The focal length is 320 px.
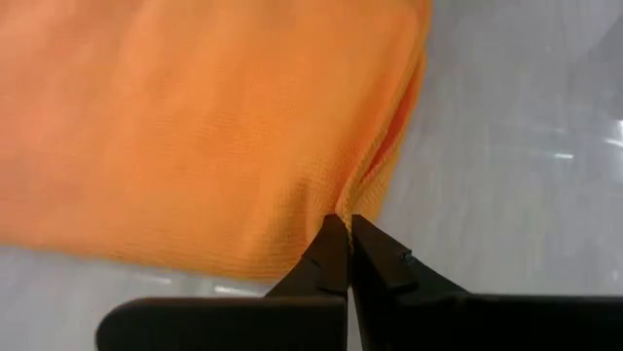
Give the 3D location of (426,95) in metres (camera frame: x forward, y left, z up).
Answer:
(0.158, -0.056, 0.042)

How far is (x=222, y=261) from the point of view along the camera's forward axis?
0.122 m

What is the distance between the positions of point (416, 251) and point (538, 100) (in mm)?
104

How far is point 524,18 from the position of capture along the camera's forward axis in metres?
0.177

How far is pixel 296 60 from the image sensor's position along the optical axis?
15.8cm

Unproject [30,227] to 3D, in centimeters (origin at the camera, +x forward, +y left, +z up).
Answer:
(12.4, 11.3, -1.9)

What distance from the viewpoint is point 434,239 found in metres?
0.135

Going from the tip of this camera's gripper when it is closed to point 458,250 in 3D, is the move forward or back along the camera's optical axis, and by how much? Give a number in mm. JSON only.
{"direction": "forward", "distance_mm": 24}

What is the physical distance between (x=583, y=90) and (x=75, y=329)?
0.841 feet

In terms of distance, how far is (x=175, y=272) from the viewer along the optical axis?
0.124 m

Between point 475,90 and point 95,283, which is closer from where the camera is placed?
point 95,283

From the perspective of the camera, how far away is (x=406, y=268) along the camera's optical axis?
68 mm

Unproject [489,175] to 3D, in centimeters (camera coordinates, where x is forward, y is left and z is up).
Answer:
(14.4, -8.1, 0.1)

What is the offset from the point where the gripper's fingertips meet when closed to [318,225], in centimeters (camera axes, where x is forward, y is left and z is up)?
(1.4, 0.8, 0.1)

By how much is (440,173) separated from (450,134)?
0.070 ft

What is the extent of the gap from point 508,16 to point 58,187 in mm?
242

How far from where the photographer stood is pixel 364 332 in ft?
0.258

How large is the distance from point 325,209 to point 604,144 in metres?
0.142

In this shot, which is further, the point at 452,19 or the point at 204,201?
the point at 452,19

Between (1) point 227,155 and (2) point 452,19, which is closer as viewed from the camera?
(1) point 227,155

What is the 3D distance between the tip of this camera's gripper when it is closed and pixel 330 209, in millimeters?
19

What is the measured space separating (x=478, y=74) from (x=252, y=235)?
0.139 meters

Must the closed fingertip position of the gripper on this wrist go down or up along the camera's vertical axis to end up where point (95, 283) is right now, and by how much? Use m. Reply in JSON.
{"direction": "down", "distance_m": 0.022}

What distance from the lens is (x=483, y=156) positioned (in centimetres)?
14.8

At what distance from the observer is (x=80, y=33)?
0.156 metres
